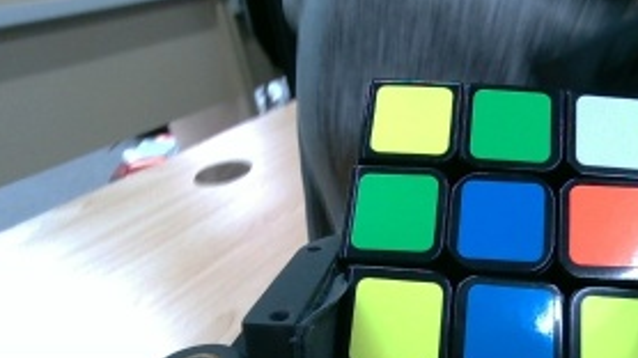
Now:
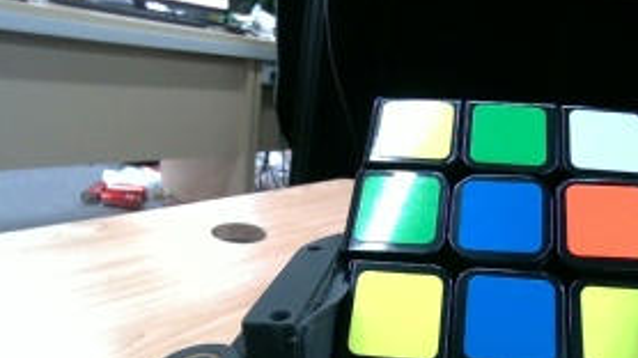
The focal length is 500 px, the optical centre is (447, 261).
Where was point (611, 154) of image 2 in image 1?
moved
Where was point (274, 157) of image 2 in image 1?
[273, 89]
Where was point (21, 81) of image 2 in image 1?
[3, 83]
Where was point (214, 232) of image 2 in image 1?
[198, 179]
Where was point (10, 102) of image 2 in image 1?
[3, 107]
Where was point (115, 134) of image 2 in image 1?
[113, 111]
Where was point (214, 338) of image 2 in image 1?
[212, 284]
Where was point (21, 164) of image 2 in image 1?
[41, 166]
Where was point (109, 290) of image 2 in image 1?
[103, 263]
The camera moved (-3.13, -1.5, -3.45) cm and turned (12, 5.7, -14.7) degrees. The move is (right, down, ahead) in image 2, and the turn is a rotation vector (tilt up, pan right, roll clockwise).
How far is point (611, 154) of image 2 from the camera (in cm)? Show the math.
Same point in image 1: it moved, so can't triangulate
Depth by eye ≈ 9.6 cm
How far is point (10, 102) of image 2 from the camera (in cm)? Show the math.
Same point in image 1: (3, 107)
Lens distortion: small
Without the rotation = (3, 107) rotated by (-12, -5.7, 14.7) degrees = (-16, 92)
Parallax in x = -16 − 10 = -26 px
Pixels from centre = -16 − 447 = -463 px
Depth = (focal length × move right − pixels from centre × move ahead) / parallax = (500 × (-3.13) − (-463) × (-3.45)) / (-26) = (-1565 − 1597.35) / (-26) = -3162.35 / (-26) = 121.6 cm
